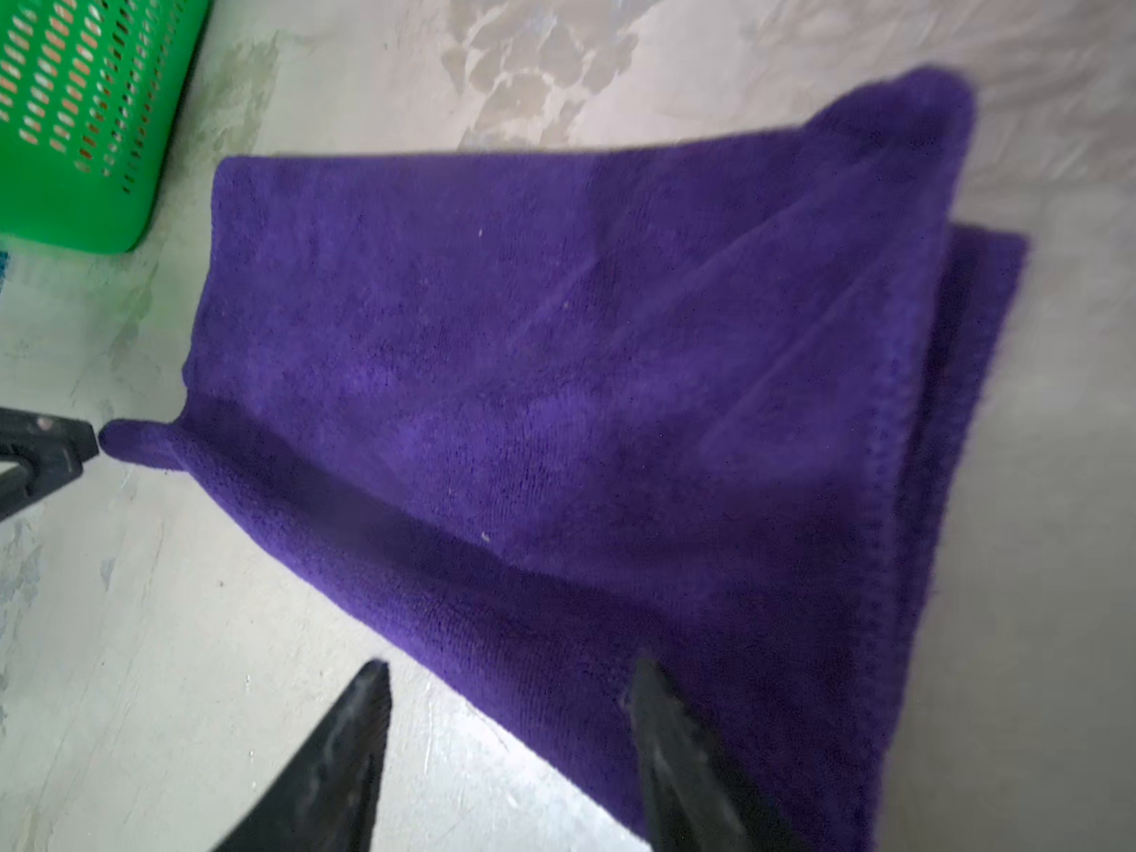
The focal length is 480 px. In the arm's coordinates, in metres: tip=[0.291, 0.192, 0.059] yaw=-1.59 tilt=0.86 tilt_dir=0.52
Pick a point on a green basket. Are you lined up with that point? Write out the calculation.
Green basket: at (29, 93)
Spot straight below the gripper: (558, 667)
Gap right in the picture: about -0.265 m
Gap up in the picture: about 0.240 m
Picture right, in the arm's axes = (cos(yaw), sin(yaw)) = (cos(-1.59), sin(-1.59)) = (-0.019, -1.000)
Picture up, in the arm's axes = (-sin(yaw), cos(yaw)) = (1.000, -0.019)
Move = gap right * picture right + gap up * picture up = -0.265 * (-0.019, -1.000) + 0.240 * (1.000, -0.019) = (0.245, 0.260) m
New position = tip + move = (0.291, 0.192) + (0.245, 0.260) = (0.536, 0.452) m
Distance to move = sqrt(0.245^2 + 0.260^2) = 0.357 m
Lined up (within 0.02 m)? 0.357 >= 0.02, so no
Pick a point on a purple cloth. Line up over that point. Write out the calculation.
Purple cloth: at (583, 397)
Spot straight below the gripper: (558, 667)
Gap right in the picture: about 0.010 m
Gap up in the picture: about 0.060 m
Picture right, in the arm's axes = (cos(yaw), sin(yaw)) = (cos(-1.59), sin(-1.59)) = (-0.019, -1.000)
Picture up, in the arm's axes = (-sin(yaw), cos(yaw)) = (1.000, -0.019)
Move = gap right * picture right + gap up * picture up = 0.010 * (-0.019, -1.000) + 0.060 * (1.000, -0.019) = (0.060, -0.011) m
New position = tip + move = (0.291, 0.192) + (0.060, -0.011) = (0.351, 0.181) m
Distance to move = sqrt(0.060^2 + (-0.011)^2) = 0.061 m
Lined up before moving (within 0.02 m)? 0.061 >= 0.02, so no
